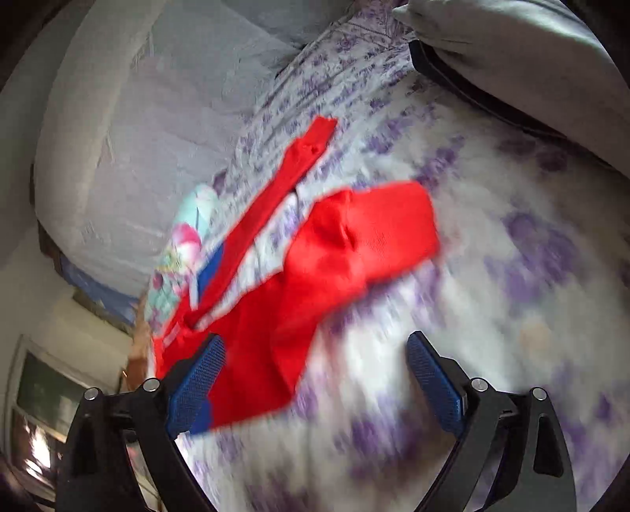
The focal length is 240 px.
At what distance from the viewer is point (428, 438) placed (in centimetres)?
8.3

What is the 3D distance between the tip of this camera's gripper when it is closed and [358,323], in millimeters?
34

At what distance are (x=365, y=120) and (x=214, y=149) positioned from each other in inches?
26.69

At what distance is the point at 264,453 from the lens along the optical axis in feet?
0.482

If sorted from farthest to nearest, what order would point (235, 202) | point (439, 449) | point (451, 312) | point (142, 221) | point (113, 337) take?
point (113, 337)
point (142, 221)
point (235, 202)
point (451, 312)
point (439, 449)

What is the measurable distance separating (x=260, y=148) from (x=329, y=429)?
68.0cm

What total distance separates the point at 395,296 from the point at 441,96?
209mm

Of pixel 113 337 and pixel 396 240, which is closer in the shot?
pixel 396 240

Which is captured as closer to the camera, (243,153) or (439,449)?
(439,449)

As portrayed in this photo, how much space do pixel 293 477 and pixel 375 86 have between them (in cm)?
49.5

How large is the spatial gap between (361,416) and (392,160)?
20.4cm

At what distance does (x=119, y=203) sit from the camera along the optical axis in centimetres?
77.3

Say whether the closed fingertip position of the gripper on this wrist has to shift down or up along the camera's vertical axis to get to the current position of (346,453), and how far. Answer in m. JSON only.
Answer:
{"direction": "down", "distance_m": 0.068}

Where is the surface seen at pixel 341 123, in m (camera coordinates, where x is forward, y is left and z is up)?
(0.332, -0.040, 0.228)

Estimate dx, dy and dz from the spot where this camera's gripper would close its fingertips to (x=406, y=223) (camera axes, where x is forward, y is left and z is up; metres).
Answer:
(0.006, -0.052, 0.063)

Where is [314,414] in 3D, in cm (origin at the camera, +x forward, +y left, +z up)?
(13.8, 0.1, -9.5)

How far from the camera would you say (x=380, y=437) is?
0.100 meters

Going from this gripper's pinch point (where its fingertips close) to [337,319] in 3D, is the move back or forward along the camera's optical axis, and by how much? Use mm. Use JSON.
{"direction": "forward", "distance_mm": 35}

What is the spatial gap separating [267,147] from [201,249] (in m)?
0.359

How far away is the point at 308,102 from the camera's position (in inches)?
19.41

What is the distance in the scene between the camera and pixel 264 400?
17.5cm

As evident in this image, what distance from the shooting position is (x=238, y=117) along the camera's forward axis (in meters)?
0.641

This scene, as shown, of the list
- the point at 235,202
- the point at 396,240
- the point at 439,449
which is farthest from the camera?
the point at 235,202

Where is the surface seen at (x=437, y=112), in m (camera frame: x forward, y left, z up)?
(0.172, -0.114, 0.146)

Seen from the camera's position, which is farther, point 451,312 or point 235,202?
point 235,202

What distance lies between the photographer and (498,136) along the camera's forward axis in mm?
111

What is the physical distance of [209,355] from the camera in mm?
95
